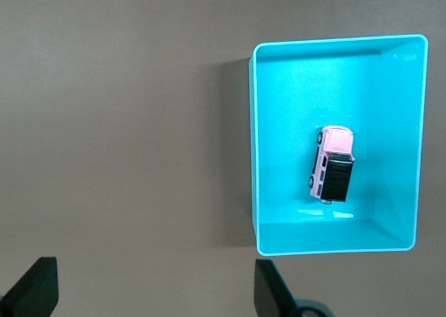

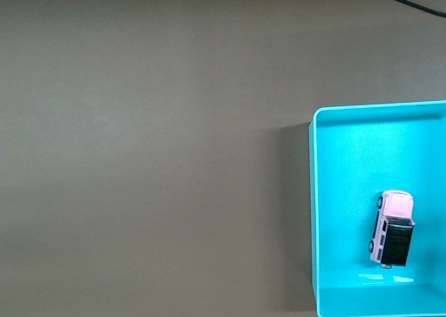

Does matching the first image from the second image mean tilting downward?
yes
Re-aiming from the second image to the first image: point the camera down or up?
down
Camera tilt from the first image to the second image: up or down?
up
